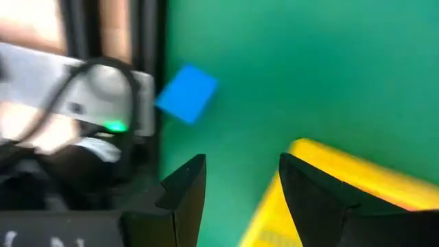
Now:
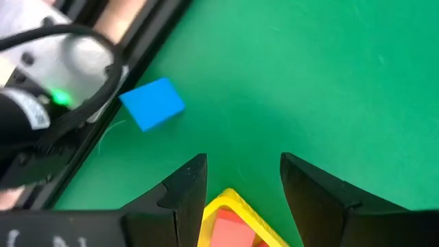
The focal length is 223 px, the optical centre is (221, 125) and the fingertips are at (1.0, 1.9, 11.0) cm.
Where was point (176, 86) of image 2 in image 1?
[201, 66]
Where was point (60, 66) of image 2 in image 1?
[99, 101]
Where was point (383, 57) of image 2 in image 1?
out of view
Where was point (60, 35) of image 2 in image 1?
[82, 76]
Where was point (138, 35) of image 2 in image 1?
[141, 35]
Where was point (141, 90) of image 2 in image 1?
[171, 90]
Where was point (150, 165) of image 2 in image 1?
[213, 149]
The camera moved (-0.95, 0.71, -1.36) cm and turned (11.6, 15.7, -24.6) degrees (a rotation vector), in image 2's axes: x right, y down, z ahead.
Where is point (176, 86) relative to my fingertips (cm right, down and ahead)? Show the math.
Same point in image 1: (201, 66)
Lens distortion: small
With the camera's turn undone = (201, 66) rotated by (-11.6, -15.7, 24.6) degrees = (158, 94)
Parallax in x = 158 - 176 = -18 px
Pixels from centre = 158 - 221 = -63 px
Depth = (focal length × move right - pixels from centre × move ahead) / parallax = (223 × (-0.95) - (-63) × (-1.36)) / (-18) = (-211.85 - 85.68) / (-18) = -297.53 / (-18) = 16.5 cm
Right of the camera = (x - centre x) × depth / focal length = (176 - 221) × 16.5 / 223 = -3.3 cm
Down from the camera = (y - centre y) × depth / focal length = (86 - 125) × 16.5 / 223 = -2.9 cm
From the fingertips = (right, down, depth) - fingertips = (-3.3, -2.9, 16.5) - (1.0, 1.9, 11.0) = (-4.3, -4.8, 5.5) cm
If I closed now, would that point be between the fingertips? no
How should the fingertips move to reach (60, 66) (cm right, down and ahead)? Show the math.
Same point in image 1: (99, 101)
Lens distortion: small
With the camera's turn undone = (99, 101) rotated by (-11.6, -15.7, 24.6) degrees = (27, 73)
Parallax in x = 27 - 60 = -33 px
Pixels from centre = 27 - 221 = -194 px
Depth = (focal length × move right - pixels from centre × move ahead) / parallax = (223 × (-0.95) - (-194) × (-1.36)) / (-33) = (-211.85 - 263.84) / (-33) = -475.69 / (-33) = 14.4 cm
Right of the camera = (x - centre x) × depth / focal length = (60 - 221) × 14.4 / 223 = -10.4 cm
Down from the camera = (y - centre y) × depth / focal length = (66 - 125) × 14.4 / 223 = -3.8 cm
From the fingertips = (right, down, depth) - fingertips = (-10.4, -3.8, 14.4) - (1.0, 1.9, 11.0) = (-11.4, -5.7, 3.4) cm
If I closed now, would that point be between the fingertips? no
